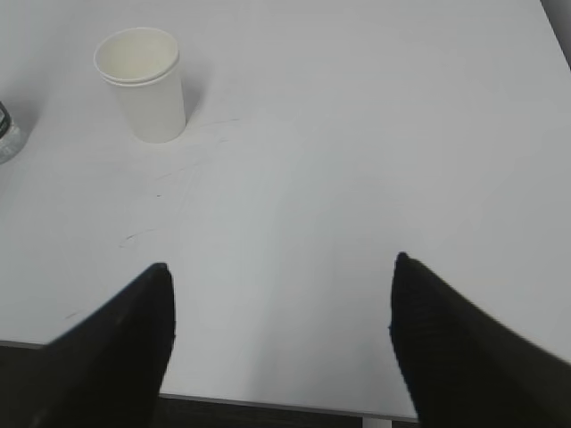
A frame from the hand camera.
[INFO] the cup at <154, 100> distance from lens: 390 mm
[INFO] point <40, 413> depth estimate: 60 mm
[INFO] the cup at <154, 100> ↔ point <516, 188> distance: 342 mm
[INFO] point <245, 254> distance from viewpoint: 373 mm
